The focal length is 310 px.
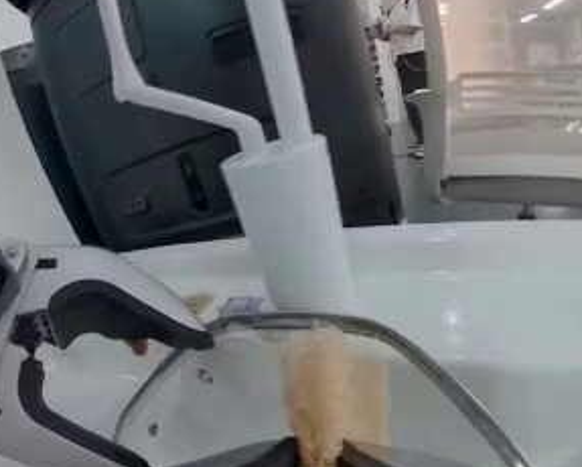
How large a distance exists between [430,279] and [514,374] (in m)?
0.080

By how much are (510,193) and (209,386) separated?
589 millimetres

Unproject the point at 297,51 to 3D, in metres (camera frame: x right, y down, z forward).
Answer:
(0.005, -0.234, 0.373)

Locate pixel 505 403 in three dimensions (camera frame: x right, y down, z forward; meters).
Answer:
(0.115, 0.088, 0.123)

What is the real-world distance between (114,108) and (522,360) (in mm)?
552

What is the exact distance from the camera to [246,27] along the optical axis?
0.359 meters

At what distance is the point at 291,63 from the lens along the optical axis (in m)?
0.133

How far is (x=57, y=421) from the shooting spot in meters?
0.109

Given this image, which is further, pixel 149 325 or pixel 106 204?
pixel 106 204

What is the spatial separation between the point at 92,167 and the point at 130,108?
139 mm

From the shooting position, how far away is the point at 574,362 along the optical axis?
10.9cm

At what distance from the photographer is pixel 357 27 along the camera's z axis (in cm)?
40.4

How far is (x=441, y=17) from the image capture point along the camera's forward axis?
1.547ft

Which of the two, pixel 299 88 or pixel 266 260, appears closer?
pixel 299 88

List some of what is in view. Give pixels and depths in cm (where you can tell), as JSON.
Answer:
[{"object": "faucet", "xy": [199, 1]}, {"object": "tan sponge", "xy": [321, 409], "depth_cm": 8.7}]

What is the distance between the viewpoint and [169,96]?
0.525 feet

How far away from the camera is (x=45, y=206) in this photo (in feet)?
1.454

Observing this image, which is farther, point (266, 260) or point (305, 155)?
point (266, 260)
